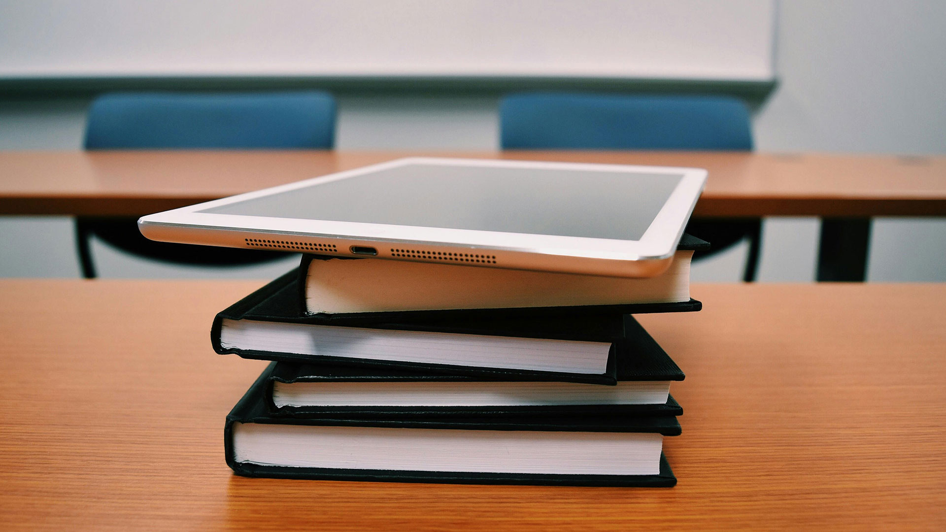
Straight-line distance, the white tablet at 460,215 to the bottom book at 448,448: 7.7 cm.
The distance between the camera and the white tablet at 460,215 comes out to 22.5 cm.
